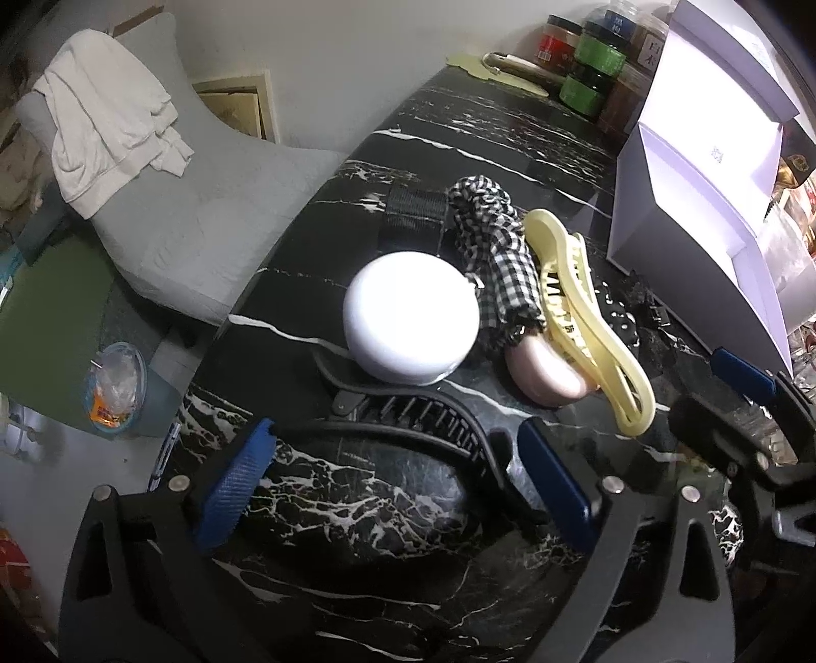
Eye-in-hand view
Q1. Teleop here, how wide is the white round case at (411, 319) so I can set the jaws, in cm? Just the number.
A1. 4.8

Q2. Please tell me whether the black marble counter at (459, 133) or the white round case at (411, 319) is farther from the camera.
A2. black marble counter

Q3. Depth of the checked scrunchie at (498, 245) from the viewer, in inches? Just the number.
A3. 5.0

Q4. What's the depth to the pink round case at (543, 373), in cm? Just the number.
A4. 11.4

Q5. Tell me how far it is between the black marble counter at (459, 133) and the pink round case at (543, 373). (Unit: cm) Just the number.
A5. 22.1

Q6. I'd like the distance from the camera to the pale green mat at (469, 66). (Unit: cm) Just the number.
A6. 35.4

